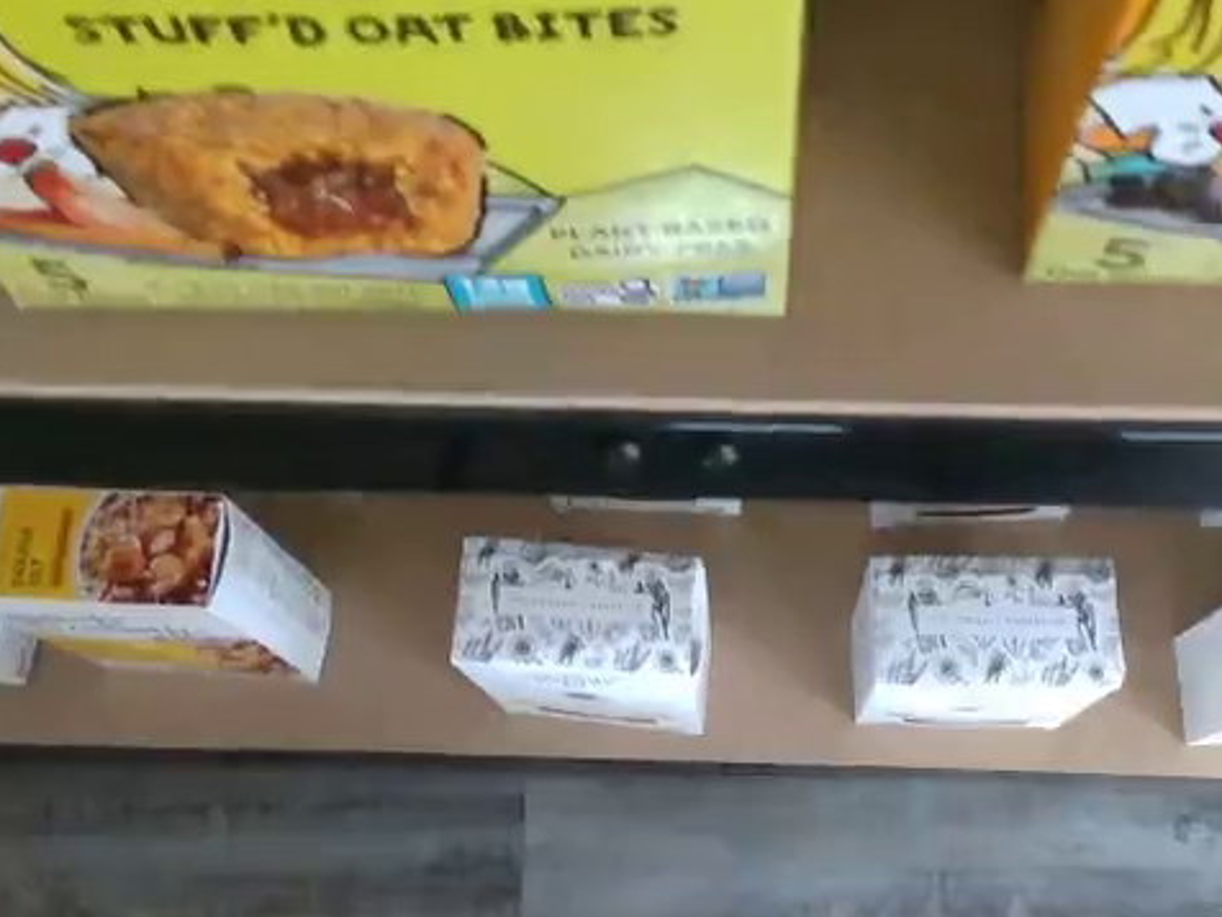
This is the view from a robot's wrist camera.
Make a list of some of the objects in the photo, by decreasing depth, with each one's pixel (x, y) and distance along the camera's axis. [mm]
- white patterned box: [571, 633]; 772 mm
- white patterned box: [935, 640]; 767 mm

